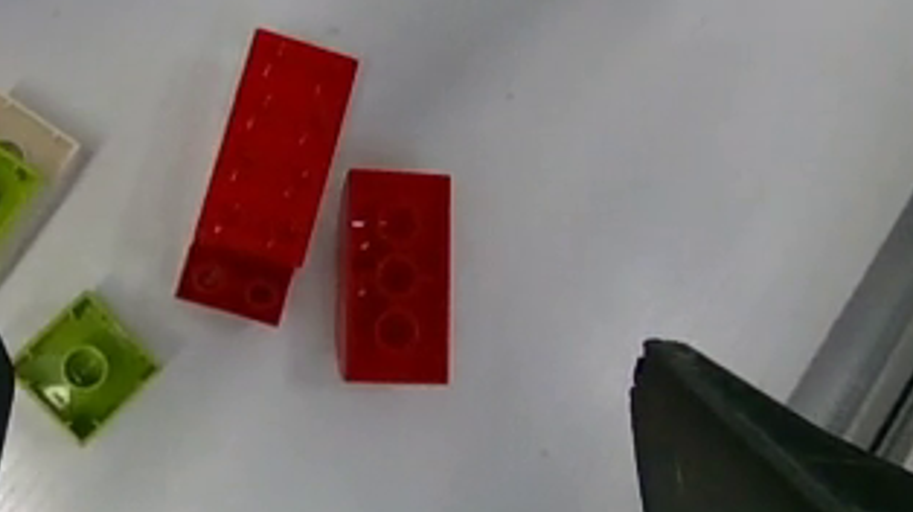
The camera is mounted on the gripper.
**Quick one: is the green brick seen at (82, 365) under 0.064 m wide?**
Yep.

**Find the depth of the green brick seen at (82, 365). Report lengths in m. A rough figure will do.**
0.33

